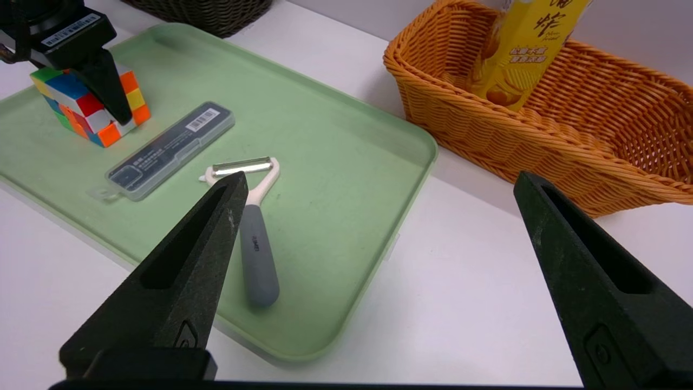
> The grey flat case — how long is it (mm)? Roughly is fine. Write numbers in words.
One hundred twenty-four millimetres.
> What's the spatial distance between the peeler at (x=255, y=232) and the grey flat case at (x=170, y=149) (mm)? Roughly is fine. Write numbers in words.
One hundred twenty-one millimetres.
> need width of the grey flat case
Answer in mm. Roughly is fine. Write numbers in words.
Thirty-seven millimetres.
> What is the depth value of the peeler (mm)? Roughly is fine. Write numbers in words.
Two hundred sixty-seven millimetres.
